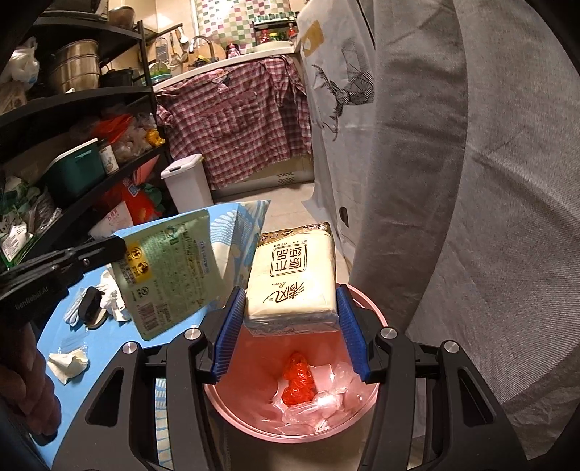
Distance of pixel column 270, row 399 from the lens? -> 15.2 in.
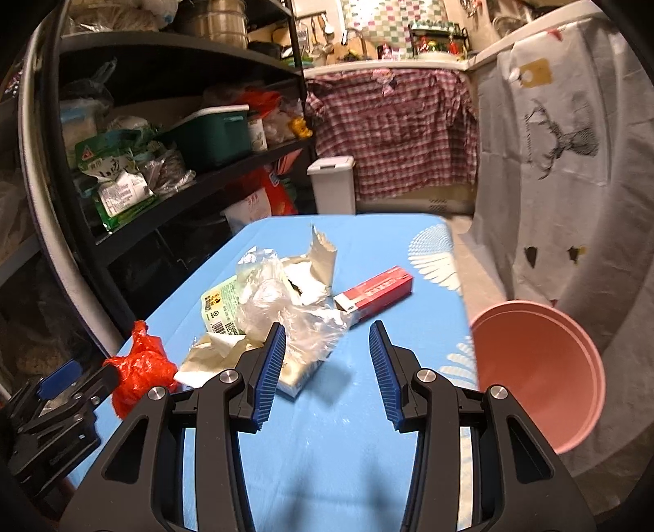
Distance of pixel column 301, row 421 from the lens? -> 7.7 in.
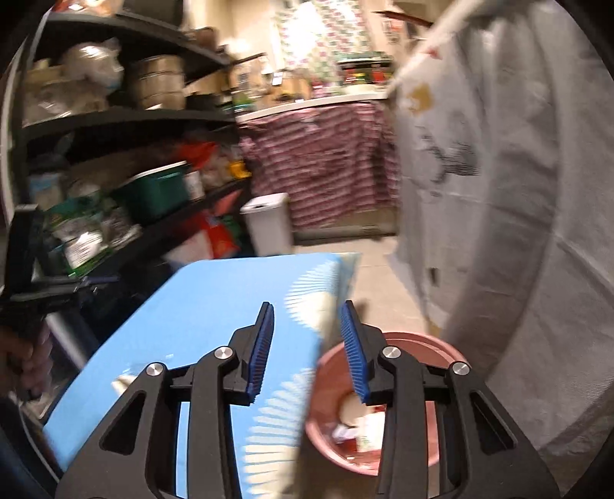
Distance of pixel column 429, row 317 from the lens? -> 24.3 in.
